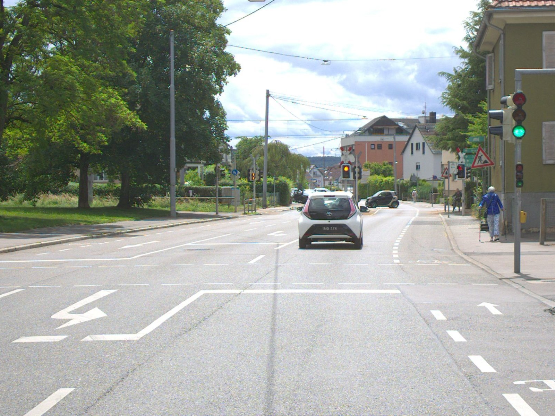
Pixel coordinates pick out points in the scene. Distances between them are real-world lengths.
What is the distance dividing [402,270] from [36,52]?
1333 inches

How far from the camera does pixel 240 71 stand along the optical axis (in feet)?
237

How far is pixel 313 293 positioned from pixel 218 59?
170 feet

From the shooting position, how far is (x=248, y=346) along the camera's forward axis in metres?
12.0

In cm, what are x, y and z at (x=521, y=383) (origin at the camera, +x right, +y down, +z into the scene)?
(195, 139, 947)

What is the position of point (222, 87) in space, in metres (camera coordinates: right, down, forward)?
(-3.17, -6.89, 68.66)

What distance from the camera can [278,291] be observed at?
18.6m

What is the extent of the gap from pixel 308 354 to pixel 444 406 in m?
2.90

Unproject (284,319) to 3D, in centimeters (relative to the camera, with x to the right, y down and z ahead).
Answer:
(9, 136, 1458)

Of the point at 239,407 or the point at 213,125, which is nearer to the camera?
the point at 239,407

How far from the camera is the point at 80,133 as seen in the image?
55072 mm

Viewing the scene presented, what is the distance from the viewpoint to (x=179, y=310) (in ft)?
52.0

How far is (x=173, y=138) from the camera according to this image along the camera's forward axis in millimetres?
70227

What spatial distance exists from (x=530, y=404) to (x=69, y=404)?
342cm

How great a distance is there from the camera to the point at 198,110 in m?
66.9

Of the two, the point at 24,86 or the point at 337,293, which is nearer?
the point at 337,293

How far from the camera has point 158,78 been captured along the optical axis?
64381 millimetres

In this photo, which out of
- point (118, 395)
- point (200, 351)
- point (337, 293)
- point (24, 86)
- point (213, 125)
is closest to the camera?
point (118, 395)

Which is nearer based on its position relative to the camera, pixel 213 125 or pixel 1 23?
pixel 1 23

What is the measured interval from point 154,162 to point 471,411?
59.4m

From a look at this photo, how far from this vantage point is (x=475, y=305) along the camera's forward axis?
643 inches

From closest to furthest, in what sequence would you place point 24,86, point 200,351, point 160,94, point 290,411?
point 290,411, point 200,351, point 24,86, point 160,94

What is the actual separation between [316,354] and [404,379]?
5.50ft
